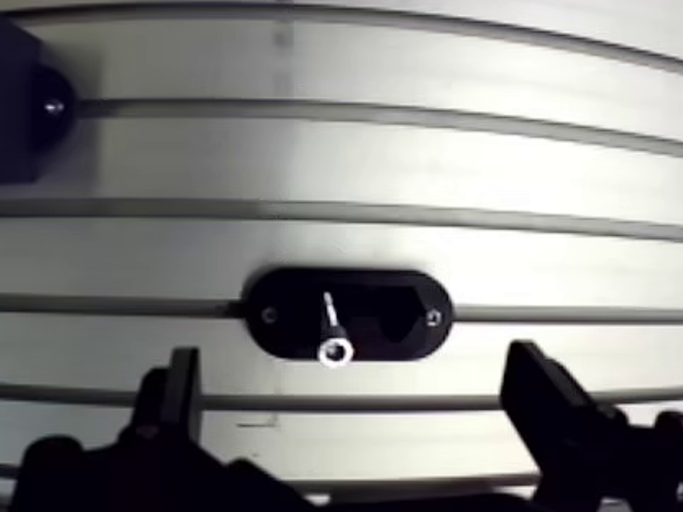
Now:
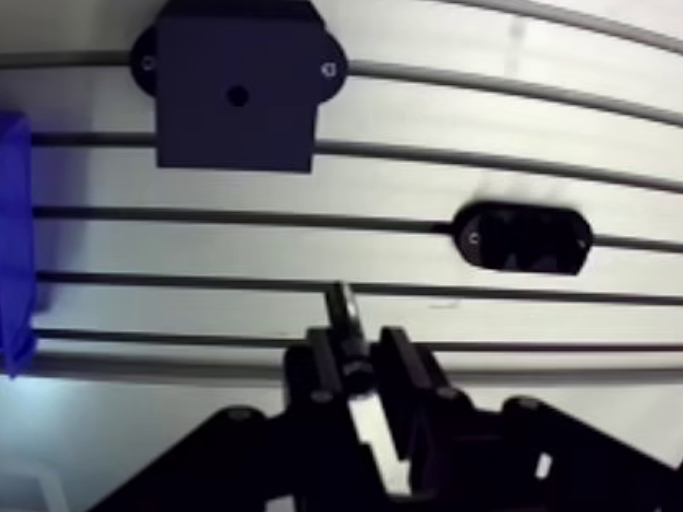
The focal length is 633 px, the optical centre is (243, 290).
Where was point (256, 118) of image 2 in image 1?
out of view
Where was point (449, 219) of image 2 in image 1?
[236, 295]
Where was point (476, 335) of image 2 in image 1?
[318, 466]
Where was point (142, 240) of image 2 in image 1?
out of view
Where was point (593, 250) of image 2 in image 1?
[457, 328]
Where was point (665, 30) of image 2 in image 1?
[492, 16]
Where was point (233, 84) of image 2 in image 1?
out of view
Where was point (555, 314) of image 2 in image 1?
[431, 430]
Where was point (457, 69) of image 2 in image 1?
[214, 95]
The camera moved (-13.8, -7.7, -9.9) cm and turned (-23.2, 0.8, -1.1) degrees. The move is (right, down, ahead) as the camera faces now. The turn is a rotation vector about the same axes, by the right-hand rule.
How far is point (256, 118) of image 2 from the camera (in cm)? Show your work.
In image 1: out of view, so can't triangulate
Estimated depth: about 28.2 cm
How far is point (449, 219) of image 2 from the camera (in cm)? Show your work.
In image 1: (236, 295)
Lens distortion: too large to triangulate
Estimated depth: about 39.1 cm
